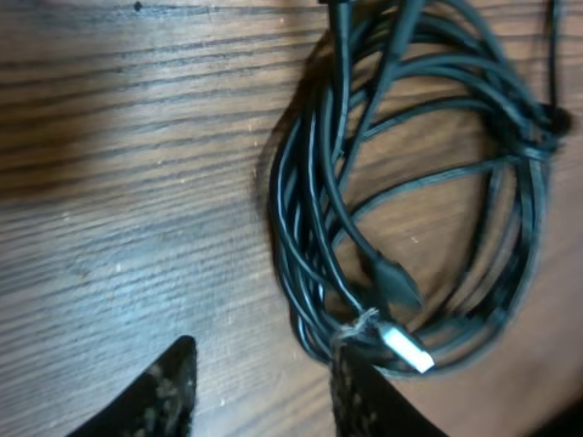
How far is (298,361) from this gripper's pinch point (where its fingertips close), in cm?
9.0

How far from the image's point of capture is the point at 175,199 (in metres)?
0.123

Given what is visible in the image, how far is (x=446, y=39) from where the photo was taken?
146 millimetres

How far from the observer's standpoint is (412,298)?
179 mm

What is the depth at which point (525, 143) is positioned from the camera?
167 mm

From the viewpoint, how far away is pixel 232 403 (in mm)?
169

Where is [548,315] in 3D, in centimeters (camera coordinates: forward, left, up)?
(28.7, -18.2, -6.9)

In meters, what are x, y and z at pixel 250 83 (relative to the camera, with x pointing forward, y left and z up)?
(0.121, 0.013, 0.042)

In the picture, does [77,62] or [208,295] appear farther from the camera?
[208,295]

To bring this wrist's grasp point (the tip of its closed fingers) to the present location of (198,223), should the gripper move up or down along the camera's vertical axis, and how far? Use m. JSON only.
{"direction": "up", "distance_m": 0.032}

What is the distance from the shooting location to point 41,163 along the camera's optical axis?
10.1cm

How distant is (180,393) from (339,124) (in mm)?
90

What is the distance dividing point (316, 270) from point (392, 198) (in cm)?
4.9

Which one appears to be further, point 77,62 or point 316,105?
point 316,105

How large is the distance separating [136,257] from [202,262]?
0.074 ft

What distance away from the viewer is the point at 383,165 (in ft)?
0.525

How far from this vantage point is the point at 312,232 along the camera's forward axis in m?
0.141

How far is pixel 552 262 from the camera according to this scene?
260 millimetres

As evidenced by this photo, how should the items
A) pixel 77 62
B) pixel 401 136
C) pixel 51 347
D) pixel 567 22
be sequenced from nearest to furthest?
1. pixel 77 62
2. pixel 51 347
3. pixel 401 136
4. pixel 567 22

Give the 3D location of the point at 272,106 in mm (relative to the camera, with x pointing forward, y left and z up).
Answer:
(128, 6, 36)

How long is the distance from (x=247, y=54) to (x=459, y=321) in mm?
178

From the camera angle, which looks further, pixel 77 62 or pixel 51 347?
pixel 51 347

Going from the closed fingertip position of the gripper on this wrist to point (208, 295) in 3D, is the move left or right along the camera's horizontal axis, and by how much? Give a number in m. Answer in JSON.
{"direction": "left", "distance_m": 0.024}

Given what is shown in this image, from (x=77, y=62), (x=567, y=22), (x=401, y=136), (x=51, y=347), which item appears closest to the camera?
(x=77, y=62)

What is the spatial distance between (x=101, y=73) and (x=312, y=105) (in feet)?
0.205

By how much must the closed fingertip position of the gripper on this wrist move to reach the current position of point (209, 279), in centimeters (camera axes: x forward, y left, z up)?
(4.5, 2.4, 1.2)
